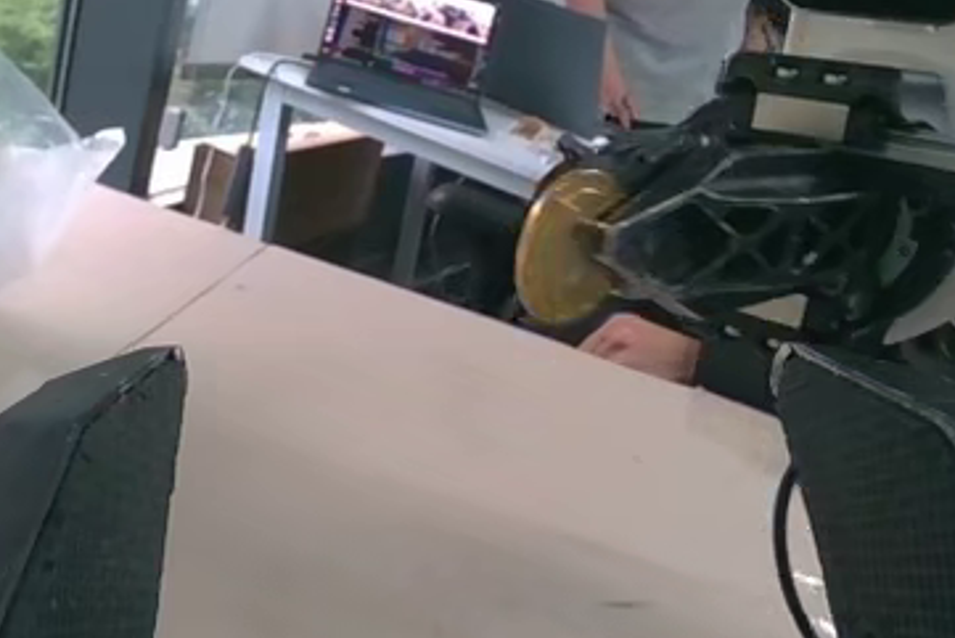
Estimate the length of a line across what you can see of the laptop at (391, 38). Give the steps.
True span ≈ 26.3 cm
Edge pixels: (328, 20), (486, 65)
Apparent span = sqrt((486 - 328)^2 + (65 - 20)^2) = 164 px
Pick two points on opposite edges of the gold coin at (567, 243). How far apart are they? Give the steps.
True span ≈ 2.4 cm
Edge pixels: (558, 325), (576, 170)
Apparent span = sqrt((576 - 558)^2 + (325 - 170)^2) = 156 px
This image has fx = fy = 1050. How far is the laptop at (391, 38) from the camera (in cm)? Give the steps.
Distance from the camera = focal length * true span / apparent span = 1050 * 26.3 / 164 = 168.4 cm
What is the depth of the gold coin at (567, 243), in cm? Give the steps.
Distance from the camera = focal length * true span / apparent span = 1050 * 2.4 / 156 = 16.2 cm
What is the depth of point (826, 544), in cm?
9.5
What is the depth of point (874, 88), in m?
0.198
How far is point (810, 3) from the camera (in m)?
0.216
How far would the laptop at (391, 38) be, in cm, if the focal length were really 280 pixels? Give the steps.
Distance from the camera = focal length * true span / apparent span = 280 * 26.3 / 164 = 44.9 cm
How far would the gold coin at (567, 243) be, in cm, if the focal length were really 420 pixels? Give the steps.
Distance from the camera = focal length * true span / apparent span = 420 * 2.4 / 156 = 6.5 cm
